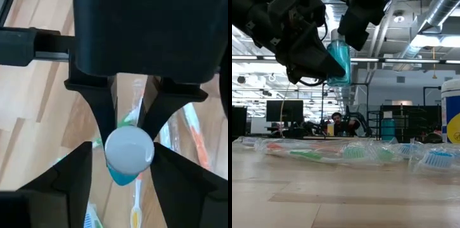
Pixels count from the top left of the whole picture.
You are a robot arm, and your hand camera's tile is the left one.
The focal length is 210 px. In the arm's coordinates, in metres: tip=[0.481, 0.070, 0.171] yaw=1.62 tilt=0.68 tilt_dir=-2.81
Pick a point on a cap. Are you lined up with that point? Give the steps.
Cap: pixel (130, 150)
Spot straight below the gripper: (138, 165)
Gap right in the picture ≈ 0.006 m, ignoring height (the point only appears left of the landing spot because of the viewpoint)
Gap up in the picture ≈ -0.003 m
Picture right, in the arm's axes = (cos(yaw), sin(yaw)) = (cos(1.62), sin(1.62)) = (-0.049, 0.999)
Picture up, in the arm's axes = (-sin(yaw), cos(yaw)) = (-0.999, -0.049)
Move = gap right · picture right + gap up · picture up = 0.006 · (-0.049, 0.999) + (-0.003) · (-0.999, -0.049) = (0.003, 0.006) m
Target = tip + move = (0.481, 0.070) + (0.003, 0.006) = (0.484, 0.076) m
Length of the move = √(0.003² + 0.006²) = 0.007 m
Lined up (within 0.02 m)? 0.007 < 0.02, so yes
